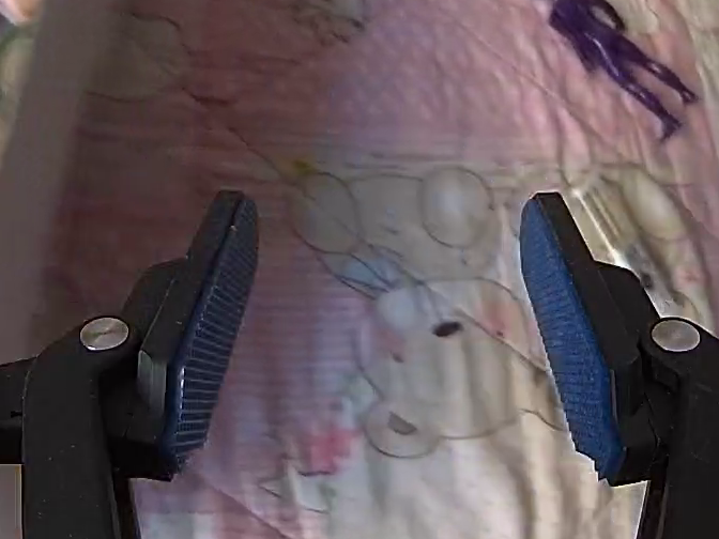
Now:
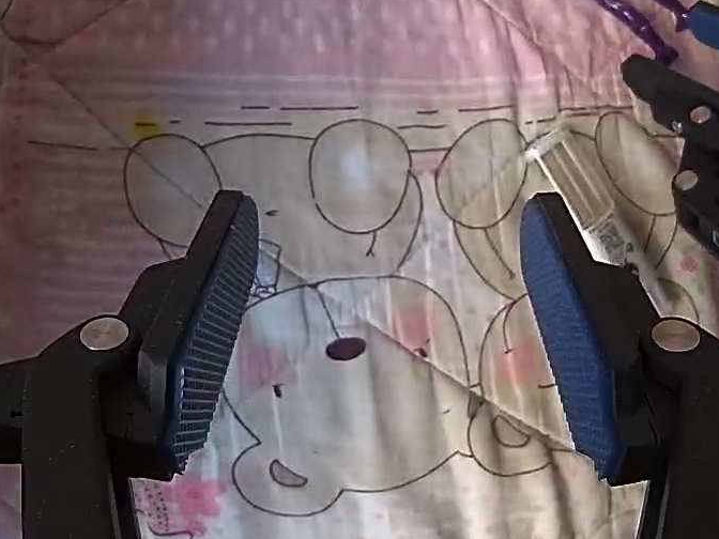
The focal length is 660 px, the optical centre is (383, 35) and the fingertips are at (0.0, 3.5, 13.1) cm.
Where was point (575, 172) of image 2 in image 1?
[607, 209]
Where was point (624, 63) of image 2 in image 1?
[639, 131]
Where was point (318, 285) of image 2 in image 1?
[426, 282]
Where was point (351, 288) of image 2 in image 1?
[450, 285]
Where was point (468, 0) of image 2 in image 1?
[527, 83]
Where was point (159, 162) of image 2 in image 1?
[313, 192]
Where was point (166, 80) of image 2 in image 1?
[316, 133]
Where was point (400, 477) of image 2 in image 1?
[484, 427]
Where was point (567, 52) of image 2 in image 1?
[598, 123]
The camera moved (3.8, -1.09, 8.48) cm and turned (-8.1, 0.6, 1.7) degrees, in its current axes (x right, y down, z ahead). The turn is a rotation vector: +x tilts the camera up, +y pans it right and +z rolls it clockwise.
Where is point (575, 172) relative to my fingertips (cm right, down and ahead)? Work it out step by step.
Match in image 1: (607, 209)
Lens distortion: too large to triangulate
Depth by eye: about 22.1 cm
Right of the camera: about 6.7 cm
Down from the camera: about 4.8 cm
From the fingertips = (right, down, depth) - fingertips = (6.7, 4.8, 22.1) - (0.0, 3.5, 13.1) = (6.7, 1.3, 9.0) cm
Is that point where the fingertips would close? no
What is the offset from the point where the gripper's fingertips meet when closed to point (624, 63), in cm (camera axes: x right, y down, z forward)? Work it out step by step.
Match in image 1: (639, 131)
Lens distortion: too large to triangulate
Depth by eye: about 23.9 cm
Right of the camera: about 9.2 cm
Down from the camera: about 1.1 cm
From the fingertips = (right, down, depth) - fingertips = (9.2, 1.1, 23.9) - (0.0, 3.5, 13.1) = (9.2, -2.4, 10.8) cm
Is that point where the fingertips would close? no
